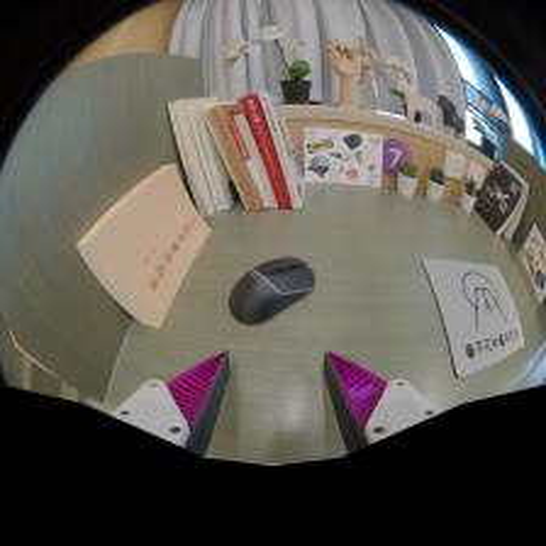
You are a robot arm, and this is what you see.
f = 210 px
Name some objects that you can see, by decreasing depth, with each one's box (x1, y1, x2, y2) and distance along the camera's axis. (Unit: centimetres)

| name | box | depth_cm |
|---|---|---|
| sticker sheet | [305, 127, 383, 188] | 45.7 |
| small potted plant | [397, 161, 419, 197] | 42.1 |
| purple round card | [383, 139, 414, 178] | 42.0 |
| small potted plant | [427, 166, 446, 202] | 40.5 |
| white book | [234, 115, 278, 207] | 37.5 |
| white book | [168, 100, 214, 217] | 37.2 |
| white book | [185, 98, 234, 210] | 36.7 |
| white book | [258, 93, 305, 210] | 31.1 |
| brown book | [205, 102, 263, 212] | 28.4 |
| red book | [241, 93, 292, 210] | 28.3 |
| beige book | [78, 163, 210, 327] | 23.8 |
| black computer mouse | [229, 258, 314, 324] | 23.7 |

